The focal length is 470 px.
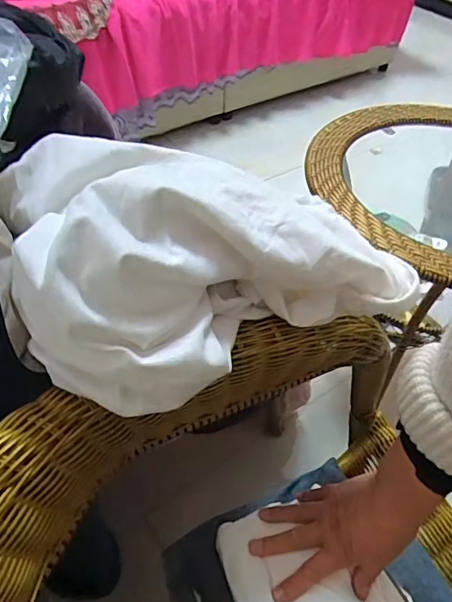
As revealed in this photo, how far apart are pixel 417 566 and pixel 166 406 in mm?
412

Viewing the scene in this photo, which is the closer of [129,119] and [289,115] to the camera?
[129,119]

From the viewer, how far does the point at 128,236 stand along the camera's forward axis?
0.322 m

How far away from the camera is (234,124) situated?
7.127ft

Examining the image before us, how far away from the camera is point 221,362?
1.128ft

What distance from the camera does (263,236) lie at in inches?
14.87

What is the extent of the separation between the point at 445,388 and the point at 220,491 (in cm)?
82.1

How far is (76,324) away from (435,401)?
0.270 m

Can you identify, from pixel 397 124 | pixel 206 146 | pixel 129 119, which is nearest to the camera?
pixel 397 124

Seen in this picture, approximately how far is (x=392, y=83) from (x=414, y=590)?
264.4 centimetres

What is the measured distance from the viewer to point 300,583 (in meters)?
0.453

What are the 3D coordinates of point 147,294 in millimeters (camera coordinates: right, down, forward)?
(-54, -5, 326)

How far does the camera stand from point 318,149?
888 mm

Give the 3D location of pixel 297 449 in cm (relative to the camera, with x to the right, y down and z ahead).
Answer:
(17.4, 36.1, 114.4)

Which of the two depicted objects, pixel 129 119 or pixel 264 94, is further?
pixel 264 94

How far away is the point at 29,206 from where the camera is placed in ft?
1.216

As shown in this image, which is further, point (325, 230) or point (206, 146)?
point (206, 146)

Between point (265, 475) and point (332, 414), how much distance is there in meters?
0.218

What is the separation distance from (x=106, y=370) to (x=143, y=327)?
37 millimetres

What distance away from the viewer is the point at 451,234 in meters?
1.368

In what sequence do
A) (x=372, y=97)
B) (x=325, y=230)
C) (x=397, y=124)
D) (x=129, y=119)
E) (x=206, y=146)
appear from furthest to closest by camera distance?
(x=372, y=97) > (x=206, y=146) > (x=129, y=119) > (x=397, y=124) > (x=325, y=230)

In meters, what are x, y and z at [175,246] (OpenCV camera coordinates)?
(-0.036, -0.039, 0.339)

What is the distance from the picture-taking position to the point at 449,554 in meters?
0.576
